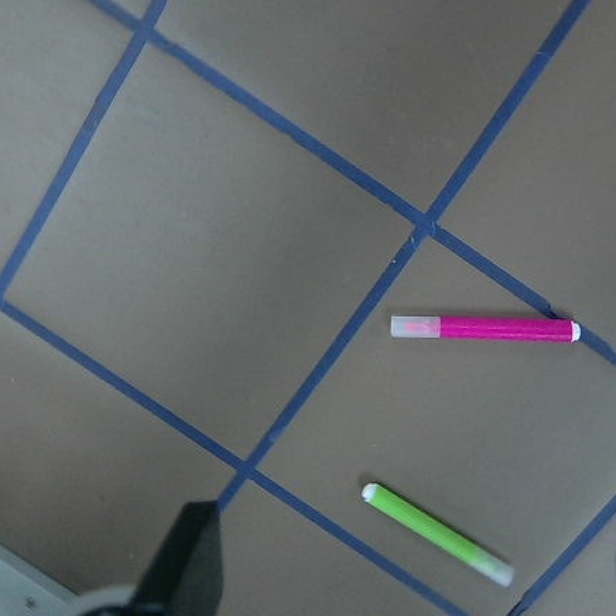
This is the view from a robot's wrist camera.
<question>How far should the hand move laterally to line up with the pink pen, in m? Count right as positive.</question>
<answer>0.070</answer>
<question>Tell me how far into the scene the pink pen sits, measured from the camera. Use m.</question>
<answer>0.464</answer>
